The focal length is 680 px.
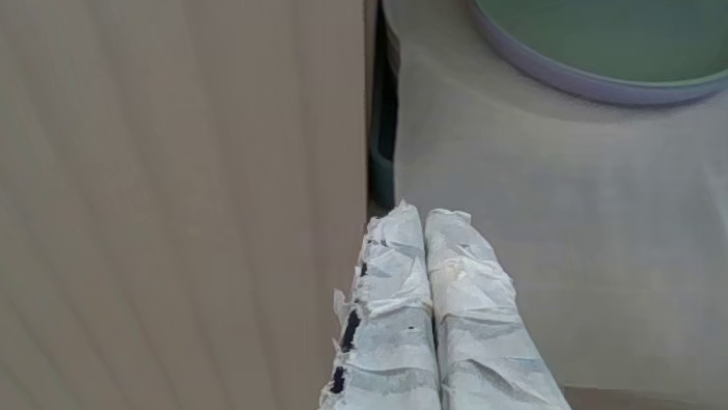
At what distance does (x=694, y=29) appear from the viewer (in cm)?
45.4

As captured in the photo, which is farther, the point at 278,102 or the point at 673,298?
the point at 673,298

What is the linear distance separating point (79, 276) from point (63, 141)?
0.375 ft

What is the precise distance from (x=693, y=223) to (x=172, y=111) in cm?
29.6

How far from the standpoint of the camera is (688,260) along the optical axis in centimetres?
40.5

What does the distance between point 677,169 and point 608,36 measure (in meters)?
0.107

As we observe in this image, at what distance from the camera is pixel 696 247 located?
1.316 feet

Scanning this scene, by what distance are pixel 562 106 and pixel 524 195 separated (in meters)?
0.056

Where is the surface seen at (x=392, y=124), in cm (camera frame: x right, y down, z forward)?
(1.7, -4.8, 41.7)

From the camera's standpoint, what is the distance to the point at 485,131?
1.288ft

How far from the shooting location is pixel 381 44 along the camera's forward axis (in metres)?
0.441

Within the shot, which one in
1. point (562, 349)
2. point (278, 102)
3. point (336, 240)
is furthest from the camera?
point (562, 349)

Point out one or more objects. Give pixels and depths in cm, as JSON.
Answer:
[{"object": "cabinet door", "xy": [14, 149], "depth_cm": 35.1}]

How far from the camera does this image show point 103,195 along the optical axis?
0.371 meters

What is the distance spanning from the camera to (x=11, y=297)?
1.461ft

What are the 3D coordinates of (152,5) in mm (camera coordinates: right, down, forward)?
(-87, -81, 288)

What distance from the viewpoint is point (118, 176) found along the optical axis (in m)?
0.360

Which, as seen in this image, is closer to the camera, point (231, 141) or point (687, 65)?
point (231, 141)
